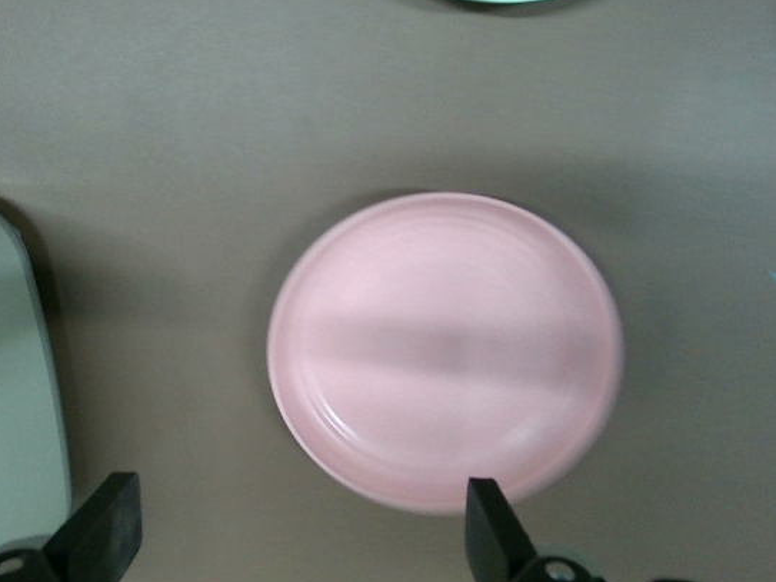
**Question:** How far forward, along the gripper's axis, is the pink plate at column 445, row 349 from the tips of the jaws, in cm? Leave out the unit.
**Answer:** 17.2

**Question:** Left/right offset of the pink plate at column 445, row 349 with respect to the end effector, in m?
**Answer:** 0.074 right

